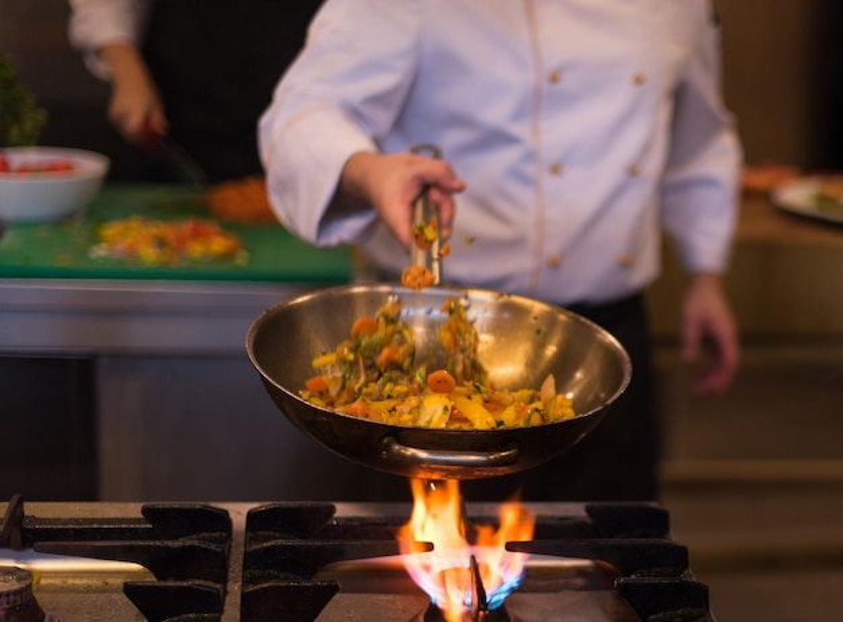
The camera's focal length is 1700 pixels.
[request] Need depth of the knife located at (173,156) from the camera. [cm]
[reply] It's roughly 255.9 centimeters from the lens.
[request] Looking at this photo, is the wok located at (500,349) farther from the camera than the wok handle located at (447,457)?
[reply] Yes.
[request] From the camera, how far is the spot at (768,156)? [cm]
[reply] Looks like 335.2 centimeters.
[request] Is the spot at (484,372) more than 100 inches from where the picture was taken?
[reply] No.
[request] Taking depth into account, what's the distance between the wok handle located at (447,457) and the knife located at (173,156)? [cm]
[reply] About 130.8 centimeters apart.
